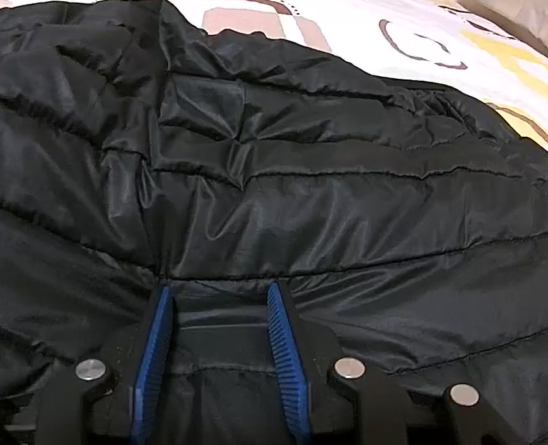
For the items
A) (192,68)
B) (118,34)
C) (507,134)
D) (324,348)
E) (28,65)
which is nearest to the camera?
(324,348)

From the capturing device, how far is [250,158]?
0.147m

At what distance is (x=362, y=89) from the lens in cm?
19.4

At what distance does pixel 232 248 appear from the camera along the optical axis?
12.4cm

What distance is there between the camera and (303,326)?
0.095 m

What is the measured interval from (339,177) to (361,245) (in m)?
0.029

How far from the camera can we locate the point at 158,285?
0.116 meters

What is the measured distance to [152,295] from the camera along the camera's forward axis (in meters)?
0.105

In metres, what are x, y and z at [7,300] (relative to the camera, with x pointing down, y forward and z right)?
(0.023, 0.087, -0.073)

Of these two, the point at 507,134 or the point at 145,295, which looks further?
the point at 507,134

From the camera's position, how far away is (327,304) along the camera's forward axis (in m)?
0.122

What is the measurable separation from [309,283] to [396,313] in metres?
0.031

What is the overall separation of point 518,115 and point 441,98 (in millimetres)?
206

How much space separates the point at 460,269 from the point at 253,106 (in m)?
0.110

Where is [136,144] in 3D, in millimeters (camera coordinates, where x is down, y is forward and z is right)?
(-27, 128, -48)

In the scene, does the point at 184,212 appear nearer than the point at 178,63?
Yes

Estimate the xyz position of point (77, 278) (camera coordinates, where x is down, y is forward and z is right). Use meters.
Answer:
(0.017, 0.102, -0.057)

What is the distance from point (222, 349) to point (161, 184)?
5.8 cm

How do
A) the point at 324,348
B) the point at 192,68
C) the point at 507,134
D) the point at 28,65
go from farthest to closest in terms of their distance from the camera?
1. the point at 507,134
2. the point at 192,68
3. the point at 28,65
4. the point at 324,348

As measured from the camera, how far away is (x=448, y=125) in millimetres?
196

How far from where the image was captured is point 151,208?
120 millimetres

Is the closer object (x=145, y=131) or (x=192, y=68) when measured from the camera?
(x=145, y=131)

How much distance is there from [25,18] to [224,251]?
15.1 centimetres
